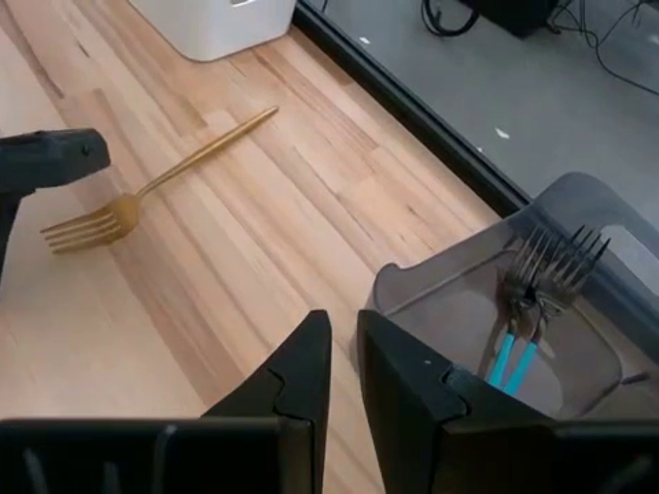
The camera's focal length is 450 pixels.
Estimate the distance that separates the surface at column 559, row 88 and the surface at column 383, row 423.
=> 2297 mm
Checking: how far is the surface at column 175, row 33 from my camera right now?
=> 393 mm
depth of the surface at column 353, row 286
=> 314 mm
Which one's nearer, the surface at column 383, row 423 or the surface at column 254, row 37?
=> The surface at column 383, row 423
